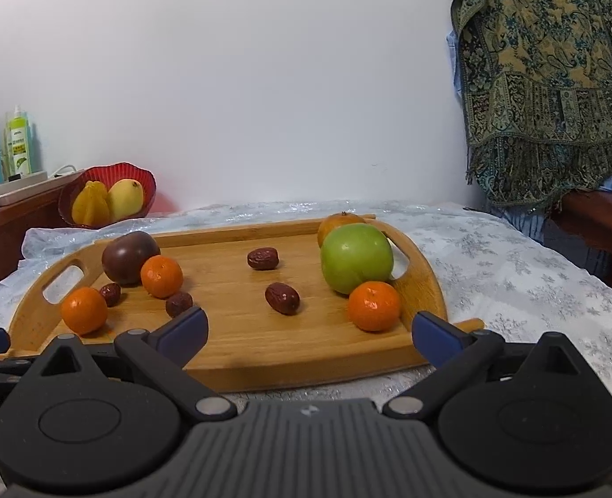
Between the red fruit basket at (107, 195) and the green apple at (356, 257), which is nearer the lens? Closer: the green apple
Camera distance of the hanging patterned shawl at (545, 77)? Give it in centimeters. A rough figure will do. Somewhere near 53cm.
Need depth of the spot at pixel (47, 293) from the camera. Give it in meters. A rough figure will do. Depth: 0.26m.
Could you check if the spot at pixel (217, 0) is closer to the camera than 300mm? No.
